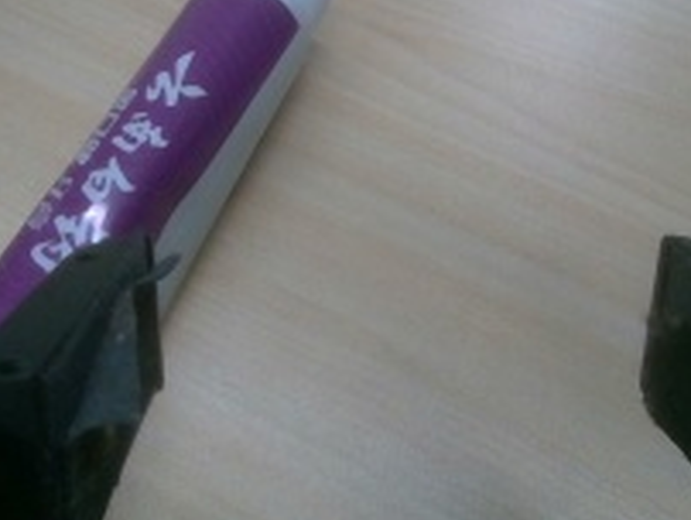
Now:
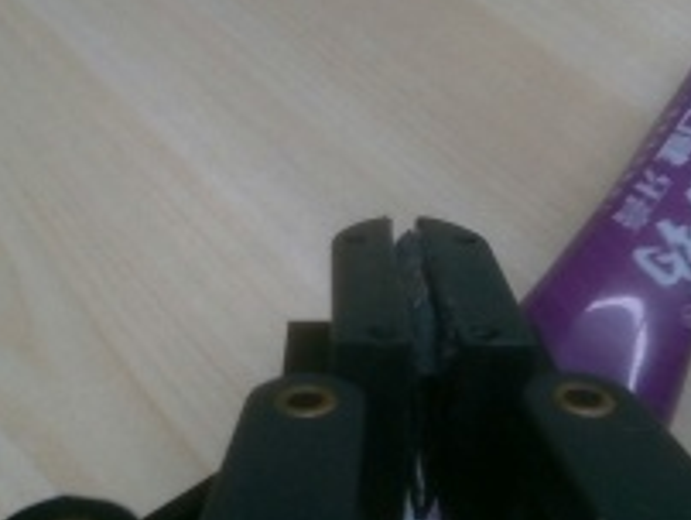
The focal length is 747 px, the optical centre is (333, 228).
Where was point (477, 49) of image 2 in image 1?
out of view
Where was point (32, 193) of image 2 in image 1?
out of view
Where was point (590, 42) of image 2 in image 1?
[99, 73]
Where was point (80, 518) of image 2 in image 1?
on the gripper
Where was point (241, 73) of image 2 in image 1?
out of view
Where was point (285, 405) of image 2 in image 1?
on the gripper
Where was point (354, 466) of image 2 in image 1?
on the gripper
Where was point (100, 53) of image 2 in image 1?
out of view
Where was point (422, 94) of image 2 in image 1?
out of view
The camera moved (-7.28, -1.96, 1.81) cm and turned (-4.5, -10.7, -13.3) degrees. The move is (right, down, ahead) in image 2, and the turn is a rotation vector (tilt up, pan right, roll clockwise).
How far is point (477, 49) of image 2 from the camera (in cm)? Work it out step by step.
In image 1: out of view, so can't triangulate
Depth by eye ≈ 17.5 cm
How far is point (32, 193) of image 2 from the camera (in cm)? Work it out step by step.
In image 1: out of view, so can't triangulate
Depth by eye ≈ 15.6 cm
